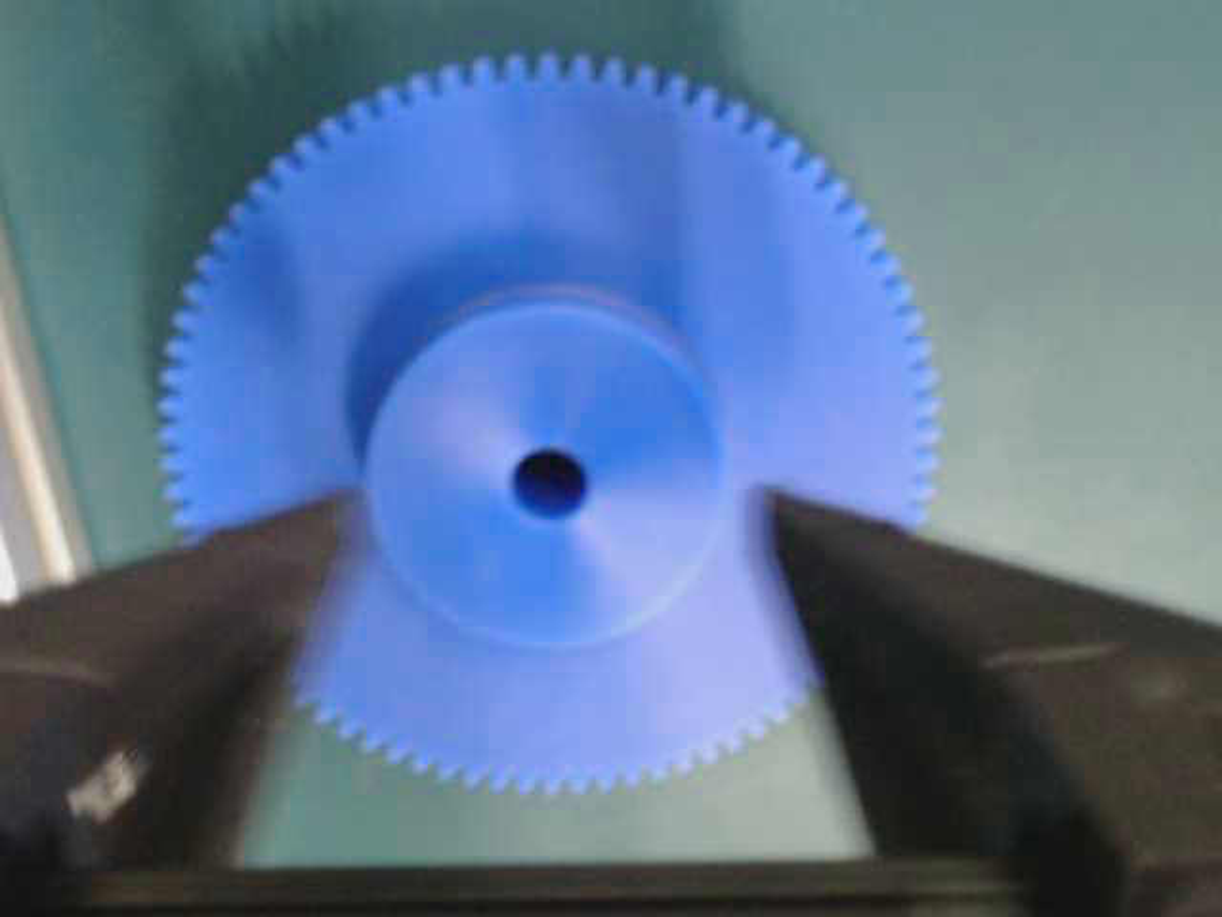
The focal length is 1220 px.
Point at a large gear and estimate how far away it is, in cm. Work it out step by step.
Pixel: (631, 249)
Edges: (342, 111), (770, 723)
Size in pixels = √((770 - 342)² + (723 - 111)²) = 747 px
Physical size ≈ 12.6 cm
Depth = focal length × physical size / size in pixels = 1220 × 12.6 / 747 = 20.6 cm
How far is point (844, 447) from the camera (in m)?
0.198
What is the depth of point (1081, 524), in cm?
21.7
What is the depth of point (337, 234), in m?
0.187
